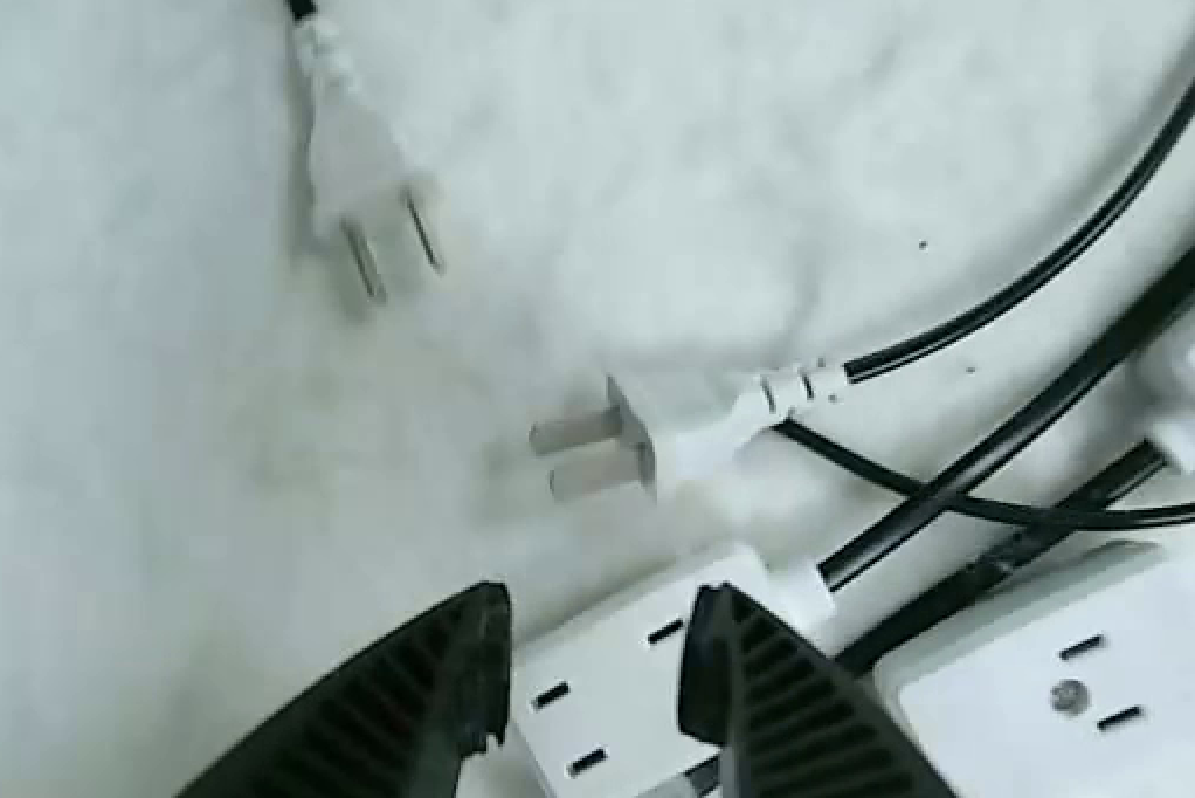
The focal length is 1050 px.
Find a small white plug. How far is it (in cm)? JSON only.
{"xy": [674, 427], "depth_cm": 18.2}
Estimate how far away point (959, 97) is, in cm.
18.5
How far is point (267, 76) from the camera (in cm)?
20.3
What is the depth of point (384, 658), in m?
0.118
